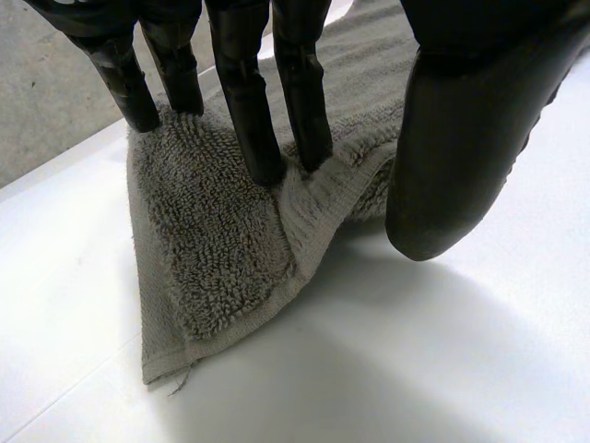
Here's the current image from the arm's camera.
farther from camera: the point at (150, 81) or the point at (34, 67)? The point at (150, 81)
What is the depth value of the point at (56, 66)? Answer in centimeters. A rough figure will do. 54cm
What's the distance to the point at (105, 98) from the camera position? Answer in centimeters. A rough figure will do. 59cm
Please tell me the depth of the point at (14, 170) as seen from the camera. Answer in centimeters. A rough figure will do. 54cm
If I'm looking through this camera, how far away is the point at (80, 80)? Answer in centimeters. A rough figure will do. 56cm
